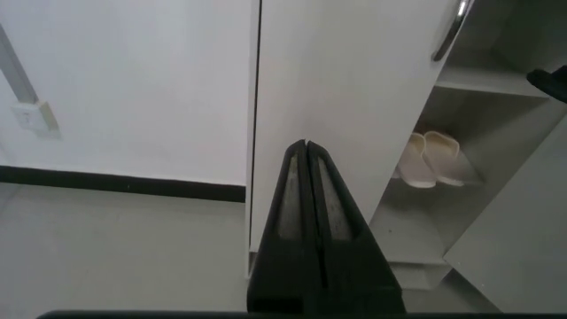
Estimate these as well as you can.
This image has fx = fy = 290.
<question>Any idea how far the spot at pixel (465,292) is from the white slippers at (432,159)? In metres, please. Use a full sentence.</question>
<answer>The direct distance between the spot at pixel (465,292) and the white slippers at (432,159) works out to 0.433 m.</answer>
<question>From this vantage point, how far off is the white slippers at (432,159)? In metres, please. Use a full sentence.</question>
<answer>The estimated depth of the white slippers at (432,159) from the camera is 0.600 m.</answer>
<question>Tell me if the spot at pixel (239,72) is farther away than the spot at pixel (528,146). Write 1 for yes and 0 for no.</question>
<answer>1</answer>
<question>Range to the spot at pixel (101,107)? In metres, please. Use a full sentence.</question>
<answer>Measured from the camera, the spot at pixel (101,107) is 0.704 m away.</answer>
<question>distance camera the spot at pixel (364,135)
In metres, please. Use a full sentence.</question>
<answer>The spot at pixel (364,135) lies at roughly 0.426 m from the camera.</answer>
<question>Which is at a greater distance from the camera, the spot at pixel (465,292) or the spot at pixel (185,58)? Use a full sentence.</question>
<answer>Between the spot at pixel (185,58) and the spot at pixel (465,292), the one that lies farther from the camera is the spot at pixel (465,292).</answer>
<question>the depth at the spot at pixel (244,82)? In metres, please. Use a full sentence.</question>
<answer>Relative to the camera, the spot at pixel (244,82) sits at a depth of 0.656 m.</answer>
